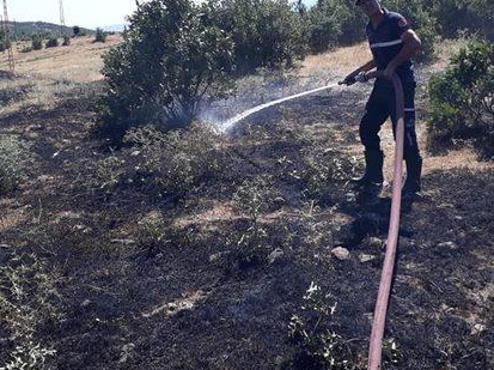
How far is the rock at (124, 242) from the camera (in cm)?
492.6
